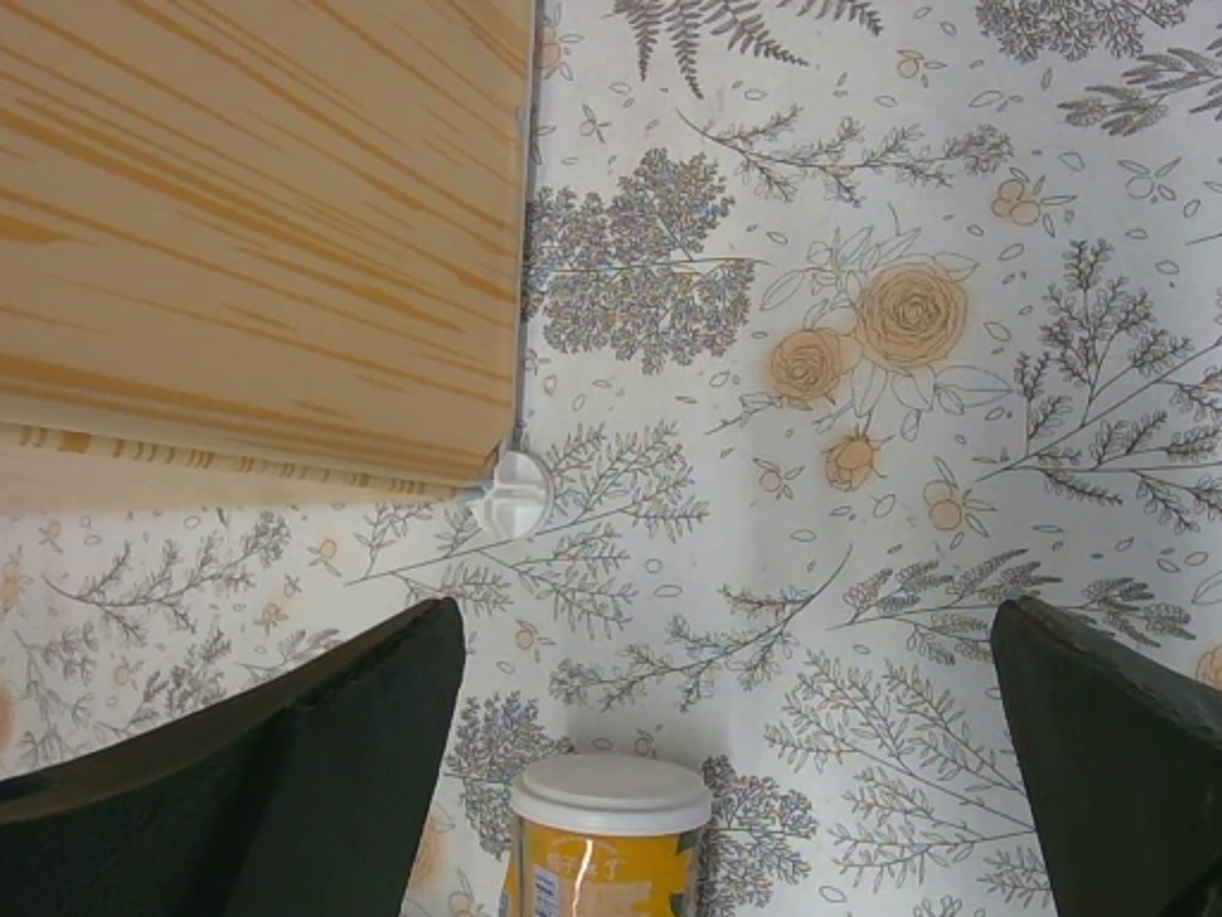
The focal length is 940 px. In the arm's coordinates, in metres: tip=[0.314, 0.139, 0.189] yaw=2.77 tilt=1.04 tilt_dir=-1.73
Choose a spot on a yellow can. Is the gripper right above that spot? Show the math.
Yellow can: at (595, 913)
Going straight down, the gripper lands at: (922, 620)
Error right in the image: about -0.089 m
Error up in the image: about -0.087 m
Image right, in the arm's axes = (cos(yaw), sin(yaw)) = (cos(2.77), sin(2.77)) = (-0.932, 0.363)
Image up, in the arm's axes = (-sin(yaw), cos(yaw)) = (-0.363, -0.932)
Move = error right * image right + error up * image up = -0.089 * (-0.932, 0.363) + (-0.087) * (-0.363, -0.932) = (0.115, 0.049) m
Goal = tip + move = (0.314, 0.139) + (0.115, 0.049) = (0.429, 0.188) m
Distance to move = sqrt(0.115^2 + 0.049^2) = 0.125 m
Lined up (within 0.02 m)? 0.125 >= 0.02, so no
